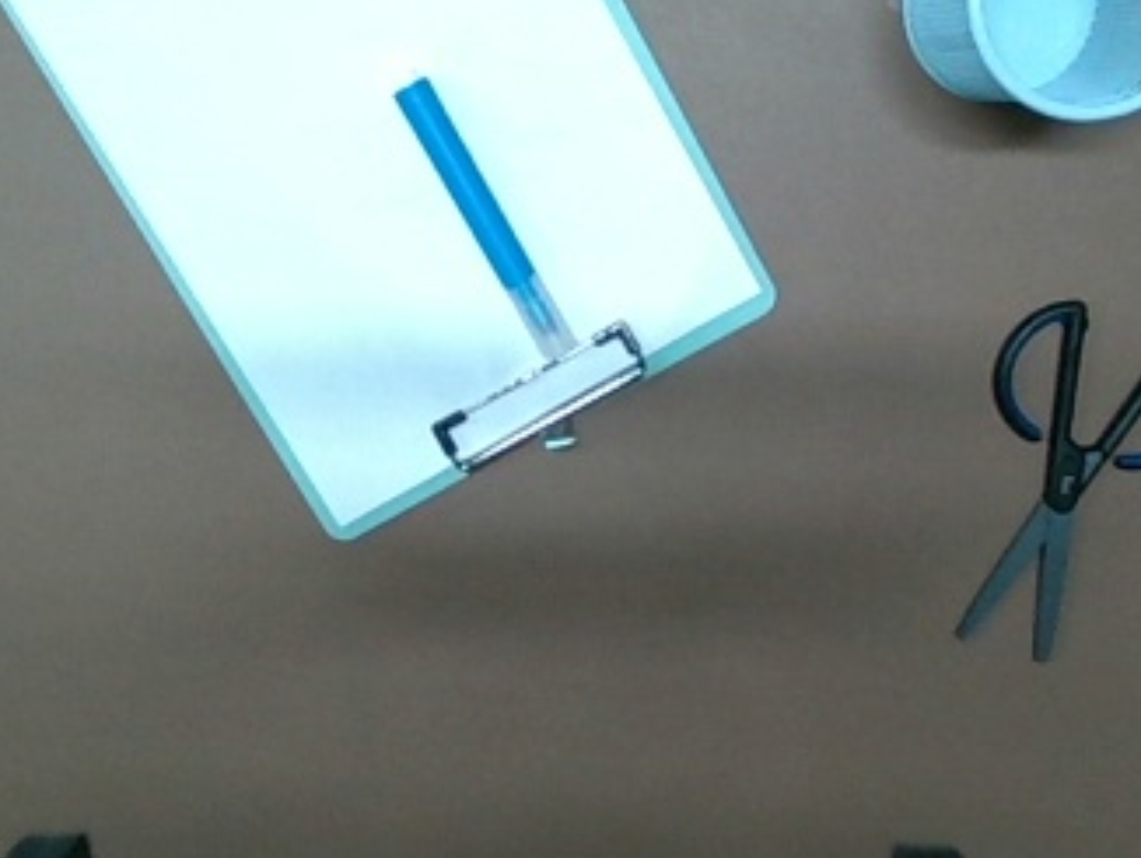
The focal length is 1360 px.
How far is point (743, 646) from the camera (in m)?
0.612
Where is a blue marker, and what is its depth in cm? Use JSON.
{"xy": [418, 99], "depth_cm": 54.6}
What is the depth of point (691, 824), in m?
0.628
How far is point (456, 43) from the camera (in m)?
0.556
